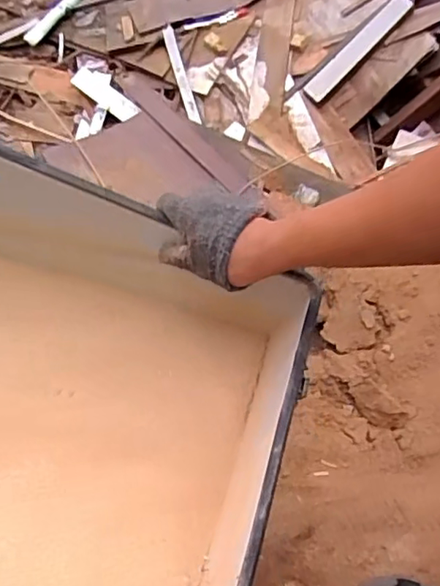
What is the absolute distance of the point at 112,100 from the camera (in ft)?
5.389

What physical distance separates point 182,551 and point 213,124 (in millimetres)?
1254

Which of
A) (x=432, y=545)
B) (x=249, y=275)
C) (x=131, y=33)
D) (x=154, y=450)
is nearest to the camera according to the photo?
(x=249, y=275)

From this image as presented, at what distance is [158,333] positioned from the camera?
2.196 ft

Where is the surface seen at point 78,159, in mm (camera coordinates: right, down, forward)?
(-362, -324, 1573)

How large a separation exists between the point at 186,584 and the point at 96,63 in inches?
59.74

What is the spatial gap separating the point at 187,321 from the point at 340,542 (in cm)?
62.4

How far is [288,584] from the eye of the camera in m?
0.974

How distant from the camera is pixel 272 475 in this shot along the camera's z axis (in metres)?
0.484

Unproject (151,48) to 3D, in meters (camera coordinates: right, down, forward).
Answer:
(-0.183, -0.643, 1.724)

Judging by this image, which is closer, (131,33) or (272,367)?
(272,367)

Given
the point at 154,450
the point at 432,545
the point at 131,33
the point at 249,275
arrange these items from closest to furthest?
the point at 249,275 < the point at 154,450 < the point at 432,545 < the point at 131,33

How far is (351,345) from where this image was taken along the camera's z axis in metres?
1.247

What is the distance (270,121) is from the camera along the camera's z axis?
1581mm

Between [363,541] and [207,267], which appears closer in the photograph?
[207,267]

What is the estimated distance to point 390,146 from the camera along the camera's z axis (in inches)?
61.57

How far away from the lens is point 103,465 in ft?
1.990

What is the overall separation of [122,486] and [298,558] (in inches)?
21.90

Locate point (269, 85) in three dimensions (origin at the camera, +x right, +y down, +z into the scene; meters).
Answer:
(0.135, -0.525, 1.636)

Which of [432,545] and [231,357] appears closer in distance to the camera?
[231,357]

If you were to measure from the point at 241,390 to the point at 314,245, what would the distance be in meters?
0.226

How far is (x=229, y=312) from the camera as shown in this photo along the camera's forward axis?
683 mm

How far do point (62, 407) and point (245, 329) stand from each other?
0.756 feet
